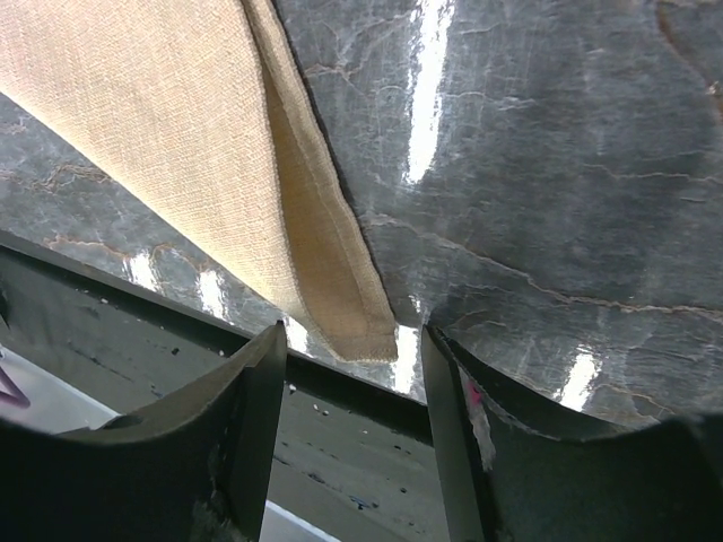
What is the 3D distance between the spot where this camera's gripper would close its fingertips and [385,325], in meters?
0.012

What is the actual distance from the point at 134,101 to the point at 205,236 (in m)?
0.054

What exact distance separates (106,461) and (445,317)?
11.3 centimetres

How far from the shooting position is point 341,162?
13.4 centimetres

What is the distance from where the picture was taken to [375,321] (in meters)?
0.155

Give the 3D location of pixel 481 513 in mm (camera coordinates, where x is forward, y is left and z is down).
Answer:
(74, -21, 41)

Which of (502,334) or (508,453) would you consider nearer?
(508,453)

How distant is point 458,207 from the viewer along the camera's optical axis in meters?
0.123

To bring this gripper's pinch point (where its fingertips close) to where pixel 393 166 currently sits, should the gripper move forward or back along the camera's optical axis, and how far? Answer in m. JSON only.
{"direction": "back", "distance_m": 0.023}

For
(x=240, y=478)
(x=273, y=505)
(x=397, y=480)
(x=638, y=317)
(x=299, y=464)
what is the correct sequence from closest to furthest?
(x=240, y=478), (x=638, y=317), (x=397, y=480), (x=299, y=464), (x=273, y=505)

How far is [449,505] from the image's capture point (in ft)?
0.338

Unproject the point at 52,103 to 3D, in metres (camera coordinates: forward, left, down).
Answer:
(0.167, 0.118, -0.065)

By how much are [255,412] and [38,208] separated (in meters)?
0.220

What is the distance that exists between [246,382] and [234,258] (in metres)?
0.060

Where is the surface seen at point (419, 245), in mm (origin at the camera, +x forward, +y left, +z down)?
(135, -18, -8)

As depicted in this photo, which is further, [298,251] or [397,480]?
[397,480]

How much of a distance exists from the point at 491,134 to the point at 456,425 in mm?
69

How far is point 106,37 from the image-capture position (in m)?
0.151

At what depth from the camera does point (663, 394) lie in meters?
0.121

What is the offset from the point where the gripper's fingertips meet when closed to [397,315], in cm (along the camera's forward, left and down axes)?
(0.5, -1.5, -0.6)

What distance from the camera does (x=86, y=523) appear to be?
44 mm

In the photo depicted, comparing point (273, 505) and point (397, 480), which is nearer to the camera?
point (397, 480)

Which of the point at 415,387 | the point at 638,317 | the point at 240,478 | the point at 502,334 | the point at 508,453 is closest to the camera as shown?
the point at 508,453

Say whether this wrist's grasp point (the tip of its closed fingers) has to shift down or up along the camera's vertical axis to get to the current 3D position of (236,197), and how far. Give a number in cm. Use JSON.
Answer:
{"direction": "up", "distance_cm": 4.4}

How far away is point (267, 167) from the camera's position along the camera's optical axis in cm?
12.8

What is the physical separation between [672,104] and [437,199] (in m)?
0.057

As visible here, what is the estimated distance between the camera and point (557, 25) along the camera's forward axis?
0.092 meters
